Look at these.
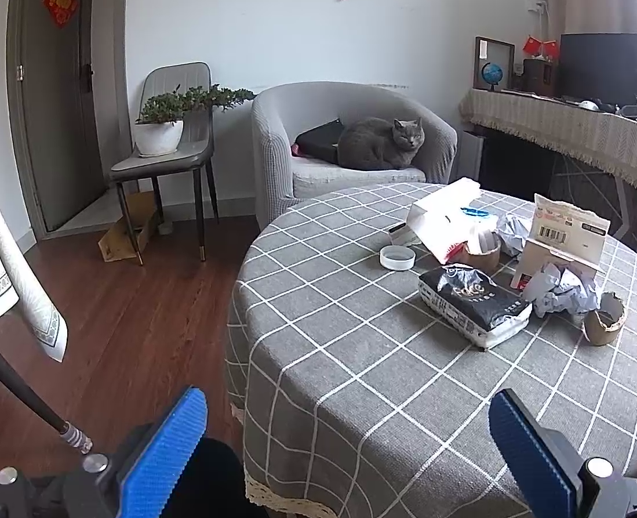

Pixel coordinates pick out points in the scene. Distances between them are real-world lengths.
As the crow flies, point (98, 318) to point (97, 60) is 7.2 feet.
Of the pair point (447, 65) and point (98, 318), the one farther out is point (447, 65).
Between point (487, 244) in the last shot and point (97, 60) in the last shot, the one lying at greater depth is point (97, 60) in the last shot.
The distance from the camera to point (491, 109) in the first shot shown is 4.6 feet.
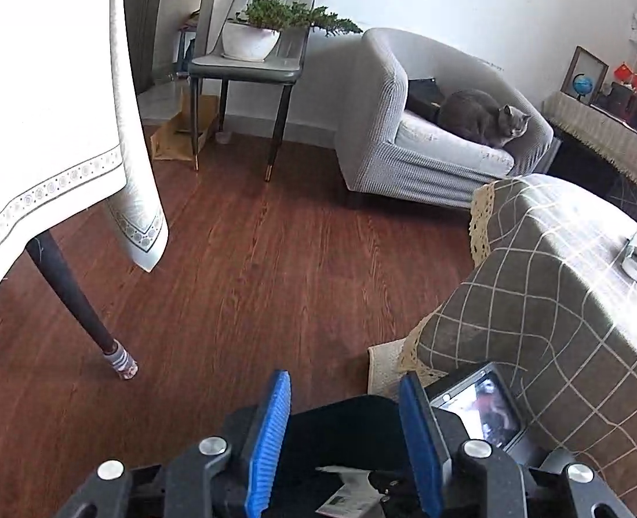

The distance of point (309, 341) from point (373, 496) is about 1.7 feet.
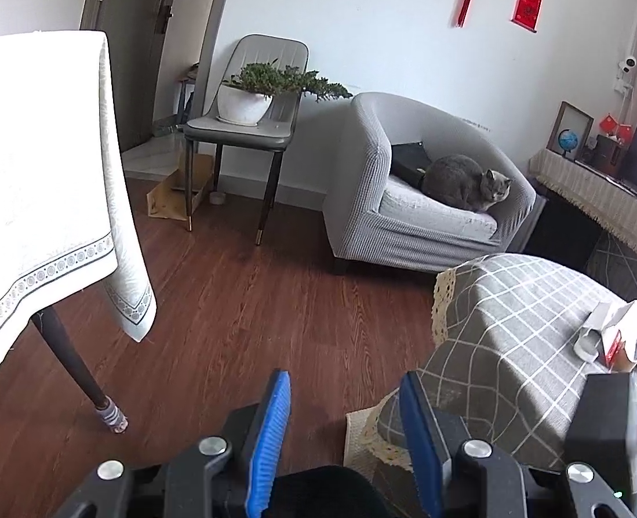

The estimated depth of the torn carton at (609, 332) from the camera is 1.0 feet.
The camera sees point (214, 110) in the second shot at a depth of 5.0 feet.
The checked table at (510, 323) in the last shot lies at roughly 1.0 feet from the camera.
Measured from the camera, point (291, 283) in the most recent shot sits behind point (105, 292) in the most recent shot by 2.5 feet.
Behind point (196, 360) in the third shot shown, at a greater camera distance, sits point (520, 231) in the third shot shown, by 2.6 feet.
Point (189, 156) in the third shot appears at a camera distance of 4.2 feet.
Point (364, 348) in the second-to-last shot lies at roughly 2.6 feet from the camera.
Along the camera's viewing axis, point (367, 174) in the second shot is 3.7 feet out.
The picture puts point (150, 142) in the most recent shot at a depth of 7.9 feet.
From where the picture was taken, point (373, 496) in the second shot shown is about 0.9 feet away.
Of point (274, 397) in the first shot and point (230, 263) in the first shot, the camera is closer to point (274, 397) in the first shot.
